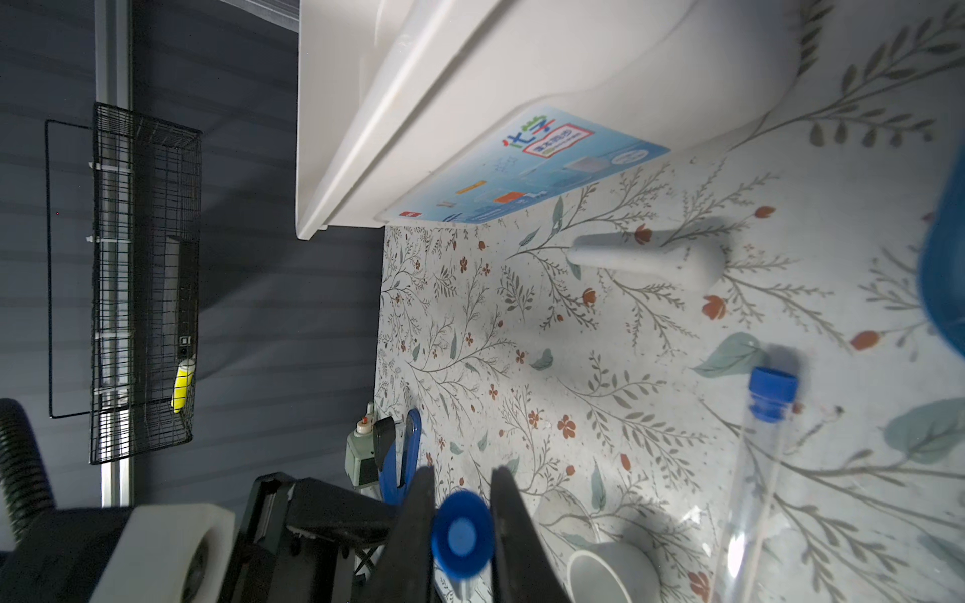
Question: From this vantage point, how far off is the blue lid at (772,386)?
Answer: Approximately 14.5 centimetres.

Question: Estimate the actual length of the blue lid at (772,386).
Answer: It's 2.1 centimetres long.

